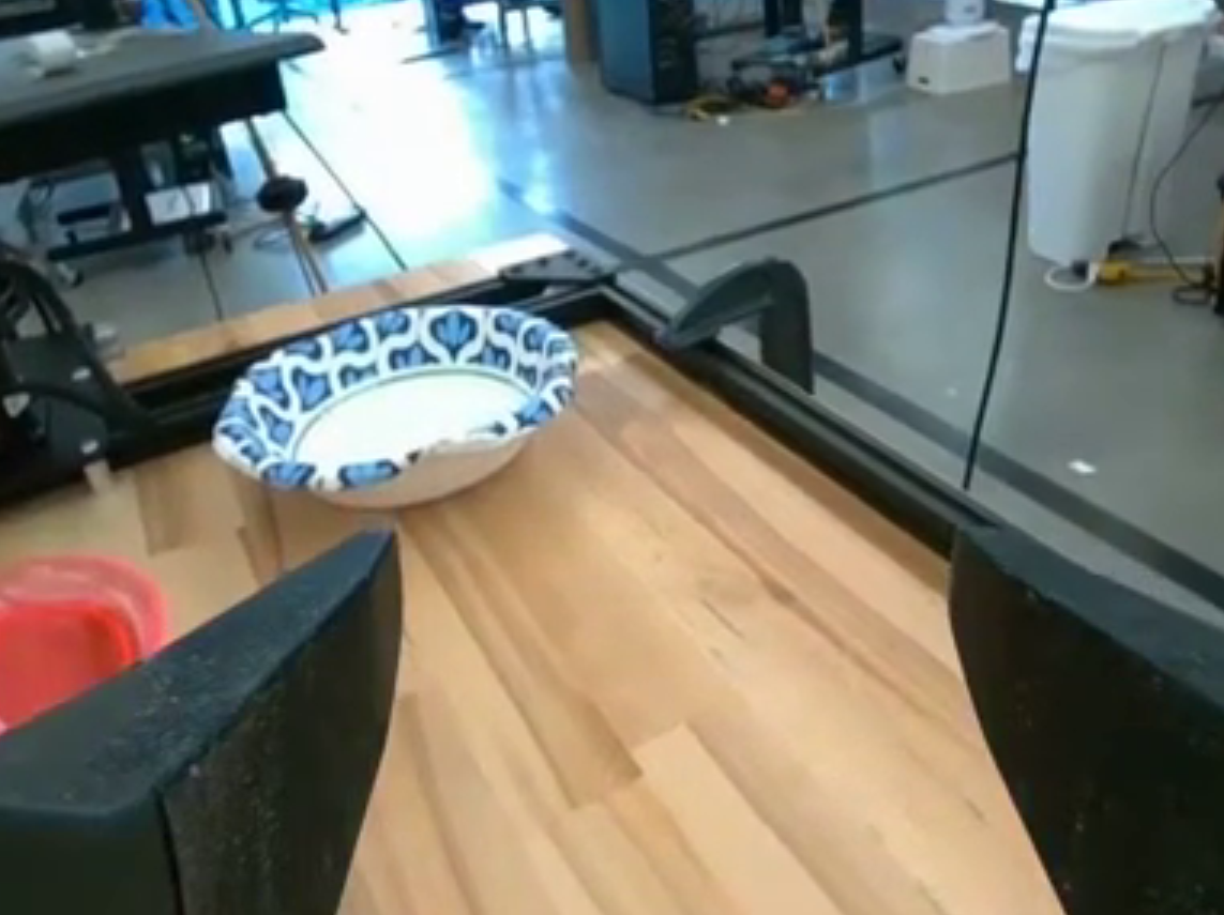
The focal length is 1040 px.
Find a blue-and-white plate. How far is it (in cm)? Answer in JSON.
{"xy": [380, 415], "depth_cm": 56.7}
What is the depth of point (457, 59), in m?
5.425
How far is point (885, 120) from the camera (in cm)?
402.0
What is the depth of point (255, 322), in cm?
71.2
